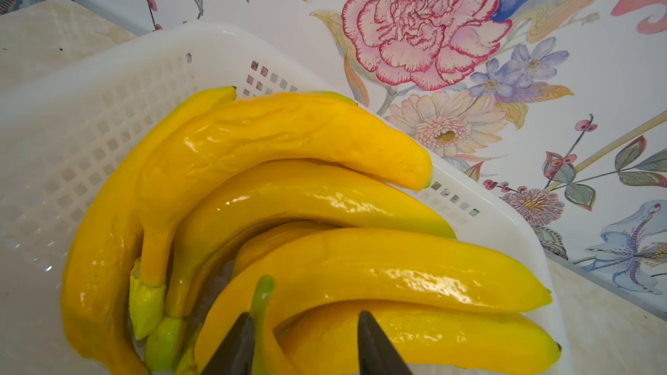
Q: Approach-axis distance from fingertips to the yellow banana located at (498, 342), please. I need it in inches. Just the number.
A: 1.0
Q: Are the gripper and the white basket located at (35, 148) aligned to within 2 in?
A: No.
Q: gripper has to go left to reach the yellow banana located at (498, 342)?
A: No.
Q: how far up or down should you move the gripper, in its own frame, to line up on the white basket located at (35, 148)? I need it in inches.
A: up by 1.7
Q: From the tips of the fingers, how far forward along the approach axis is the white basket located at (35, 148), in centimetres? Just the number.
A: 6.4
